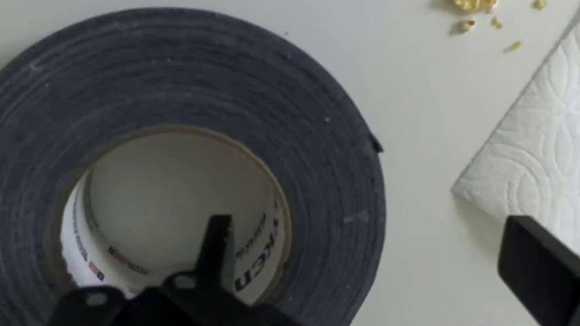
In this image, the depth of the point at (x=497, y=322) is roughly 0.26 metres.
In this image, the depth of the masking tape at (x=165, y=80) is roughly 0.15 metres.
In this image, the depth of the point at (x=397, y=85) is roughly 0.22 metres.
In this image, the depth of the point at (x=498, y=175) is roughly 0.23 metres.
In this image, the depth of the point at (x=451, y=158) is roughly 0.23 metres.
In this image, the depth of the point at (x=526, y=172) is roughly 0.23 metres.
